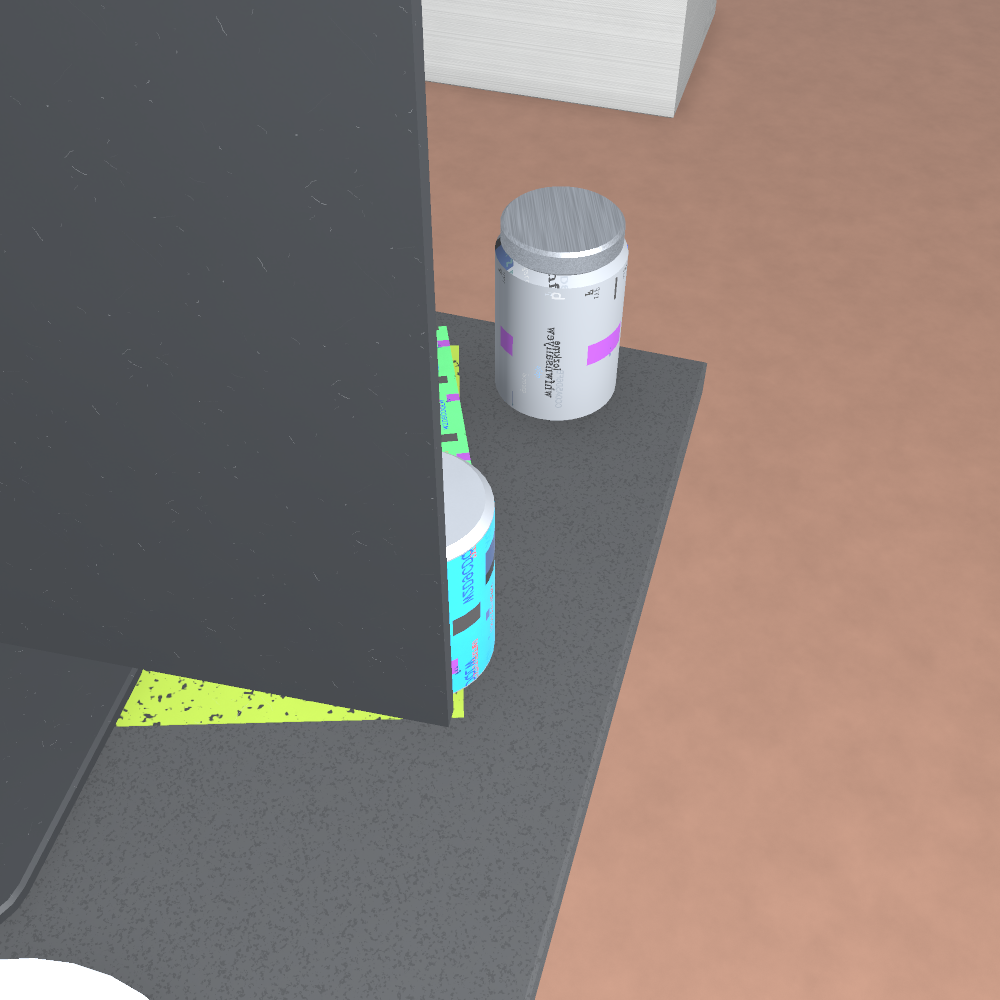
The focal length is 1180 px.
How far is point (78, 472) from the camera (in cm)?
38.8
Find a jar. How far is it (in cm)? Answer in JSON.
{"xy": [559, 302], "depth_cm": 65.9}
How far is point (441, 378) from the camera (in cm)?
72.3
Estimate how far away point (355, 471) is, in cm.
35.8
